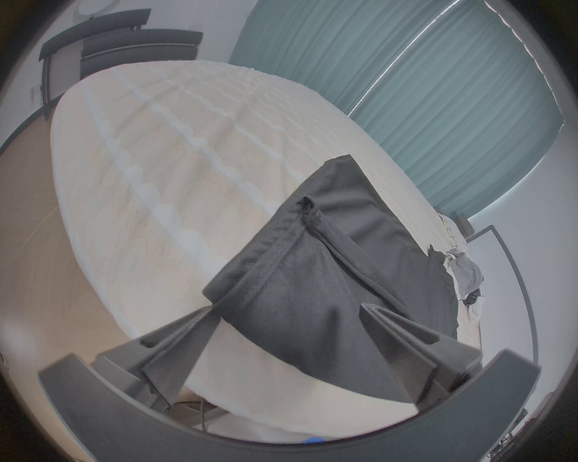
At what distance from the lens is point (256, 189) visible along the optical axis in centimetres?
15.3

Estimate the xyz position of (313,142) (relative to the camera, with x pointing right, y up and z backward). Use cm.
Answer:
(5.1, 17.9, -28.8)

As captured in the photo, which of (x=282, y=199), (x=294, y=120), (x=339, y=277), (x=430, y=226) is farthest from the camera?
(x=430, y=226)

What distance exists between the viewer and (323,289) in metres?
0.13

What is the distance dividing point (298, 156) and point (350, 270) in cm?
17.8

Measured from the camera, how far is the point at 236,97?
247 mm

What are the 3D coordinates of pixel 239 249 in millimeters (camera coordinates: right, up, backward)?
(-37, -14, -115)

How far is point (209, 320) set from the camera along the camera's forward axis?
76mm

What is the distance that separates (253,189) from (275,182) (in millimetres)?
32

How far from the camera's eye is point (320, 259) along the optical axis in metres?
0.14

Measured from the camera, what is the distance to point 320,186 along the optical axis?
0.19 meters

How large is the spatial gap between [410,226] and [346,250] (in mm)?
341

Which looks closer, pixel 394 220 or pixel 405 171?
pixel 394 220

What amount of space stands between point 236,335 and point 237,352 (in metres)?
0.01

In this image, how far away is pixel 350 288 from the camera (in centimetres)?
14.5

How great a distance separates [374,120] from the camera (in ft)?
3.82

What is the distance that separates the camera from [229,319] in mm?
88

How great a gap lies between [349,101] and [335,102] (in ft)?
0.47

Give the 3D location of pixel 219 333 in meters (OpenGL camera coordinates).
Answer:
(-0.043, -0.063, -0.081)

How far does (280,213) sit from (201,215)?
0.07m

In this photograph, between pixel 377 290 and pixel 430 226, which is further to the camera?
pixel 430 226

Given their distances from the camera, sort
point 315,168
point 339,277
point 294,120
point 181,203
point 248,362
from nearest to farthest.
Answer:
point 248,362, point 181,203, point 339,277, point 315,168, point 294,120

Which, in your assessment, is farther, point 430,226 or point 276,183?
point 430,226
